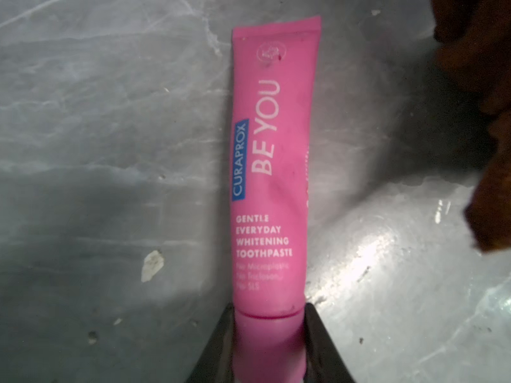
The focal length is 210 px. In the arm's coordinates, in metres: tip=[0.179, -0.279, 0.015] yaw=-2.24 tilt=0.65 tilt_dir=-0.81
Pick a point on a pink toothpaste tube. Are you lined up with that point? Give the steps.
Pink toothpaste tube: pixel (274, 49)
Spot straight below the gripper: (276, 313)
Gap right in the picture ≈ -0.001 m
Gap up in the picture ≈ 0.110 m
Picture right, in the arm's axes = (cos(yaw), sin(yaw)) = (cos(-2.24), sin(-2.24)) = (-0.620, -0.784)
Picture up, in the arm's axes = (-sin(yaw), cos(yaw)) = (0.784, -0.620)
Move = gap right × picture right + gap up × picture up = -0.001 × (-0.620, -0.784) + 0.110 × (0.784, -0.620) = (0.087, -0.067) m
Target = tip + move = (0.179, -0.279) + (0.087, -0.067) = (0.266, -0.346) m
Distance to move = √(0.087² + (-0.067)²) = 0.110 m
Lined up (within 0.02 m)? 0.110 ≥ 0.02, so no
